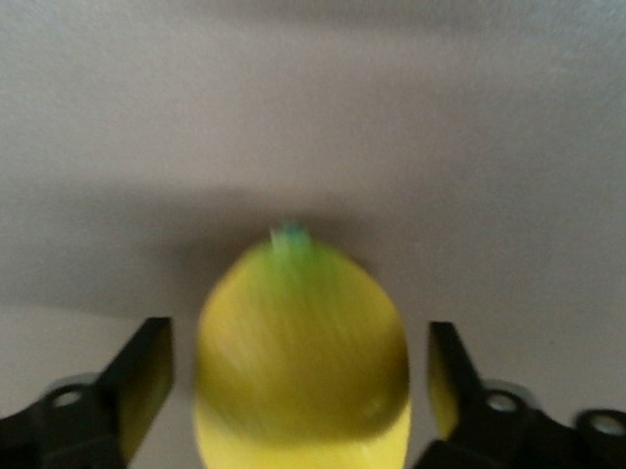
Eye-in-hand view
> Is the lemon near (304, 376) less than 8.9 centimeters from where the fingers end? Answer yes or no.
Yes.
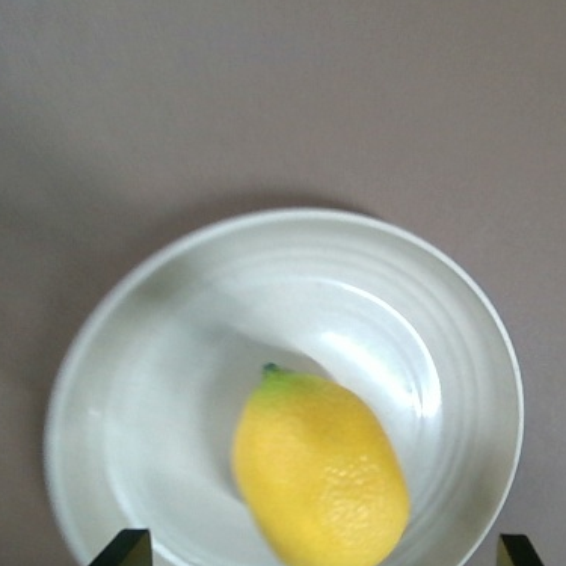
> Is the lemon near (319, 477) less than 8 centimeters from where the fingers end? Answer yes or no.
Yes.
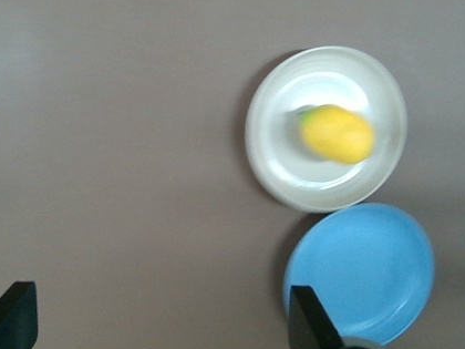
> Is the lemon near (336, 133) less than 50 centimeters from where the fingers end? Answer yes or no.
Yes.
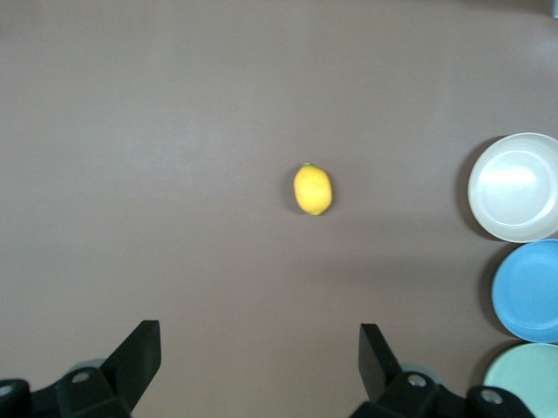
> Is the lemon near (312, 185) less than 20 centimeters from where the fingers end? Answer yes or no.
No.
